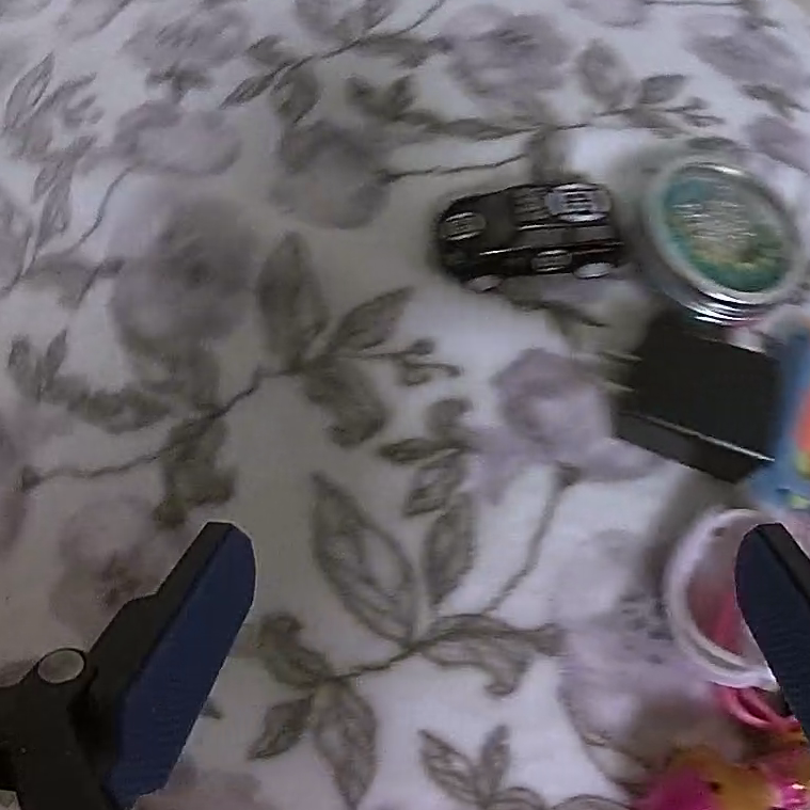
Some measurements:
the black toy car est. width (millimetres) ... 33
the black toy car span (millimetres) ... 66
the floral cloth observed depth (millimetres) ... 226
